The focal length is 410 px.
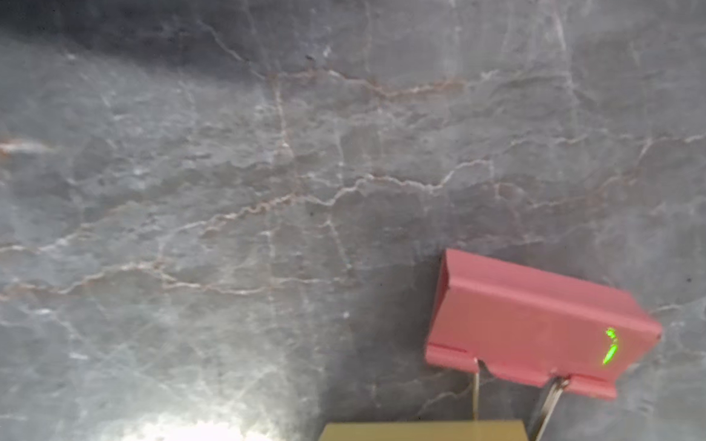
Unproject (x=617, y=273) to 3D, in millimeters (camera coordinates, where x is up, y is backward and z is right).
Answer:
(-13, -100, 72)

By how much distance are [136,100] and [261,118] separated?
30 mm

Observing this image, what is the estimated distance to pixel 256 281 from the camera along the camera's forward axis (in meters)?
0.109

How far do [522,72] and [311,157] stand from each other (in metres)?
0.058

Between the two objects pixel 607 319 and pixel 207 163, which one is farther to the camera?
pixel 207 163

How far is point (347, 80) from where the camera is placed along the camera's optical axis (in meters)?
0.107

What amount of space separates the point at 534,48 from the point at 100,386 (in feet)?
0.452

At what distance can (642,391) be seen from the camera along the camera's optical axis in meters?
0.099

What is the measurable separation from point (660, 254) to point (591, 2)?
65 mm

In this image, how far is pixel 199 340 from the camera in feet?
0.363

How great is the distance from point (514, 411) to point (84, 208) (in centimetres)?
12.1

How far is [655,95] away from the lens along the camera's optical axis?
9.9 centimetres

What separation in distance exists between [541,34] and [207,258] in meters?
0.101

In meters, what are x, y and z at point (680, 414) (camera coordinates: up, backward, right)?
(-0.051, -0.098, 0.091)

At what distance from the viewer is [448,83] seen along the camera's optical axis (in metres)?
0.104

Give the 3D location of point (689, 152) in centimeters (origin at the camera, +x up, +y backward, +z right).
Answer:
(1.7, -9.8, 9.1)

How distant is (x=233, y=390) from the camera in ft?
0.361

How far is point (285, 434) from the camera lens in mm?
109

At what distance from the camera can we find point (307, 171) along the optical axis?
0.108m

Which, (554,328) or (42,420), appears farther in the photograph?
(42,420)
